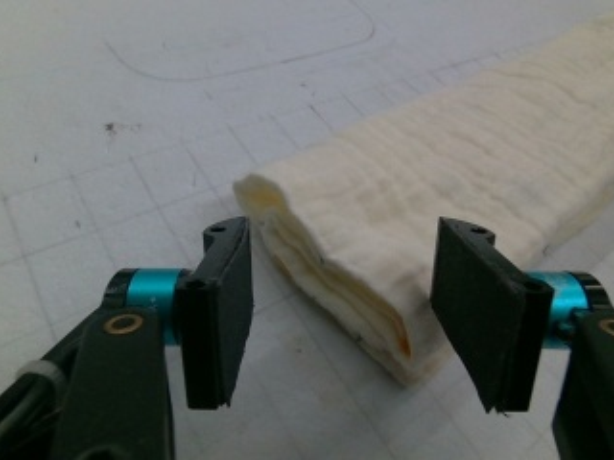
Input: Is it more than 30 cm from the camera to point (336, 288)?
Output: no
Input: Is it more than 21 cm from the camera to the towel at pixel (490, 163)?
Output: no
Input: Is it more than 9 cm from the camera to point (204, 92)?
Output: yes
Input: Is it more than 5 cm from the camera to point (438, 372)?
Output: yes
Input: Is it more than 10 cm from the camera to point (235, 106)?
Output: yes
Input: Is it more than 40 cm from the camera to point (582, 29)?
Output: no
